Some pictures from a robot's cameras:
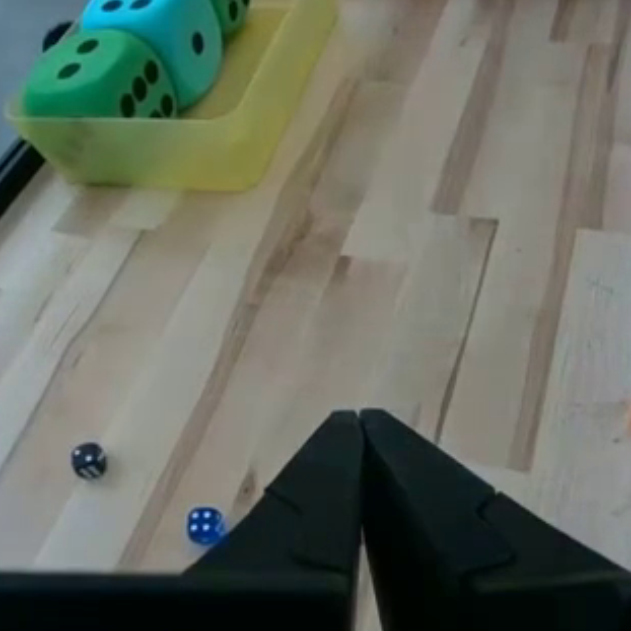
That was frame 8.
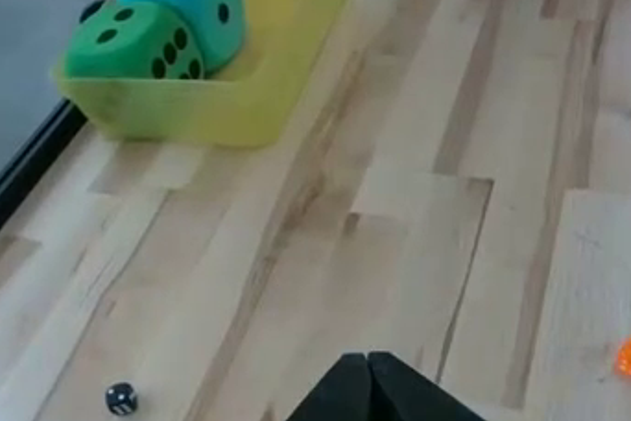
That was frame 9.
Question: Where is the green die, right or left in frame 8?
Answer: Left.

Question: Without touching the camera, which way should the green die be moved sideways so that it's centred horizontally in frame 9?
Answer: Right.

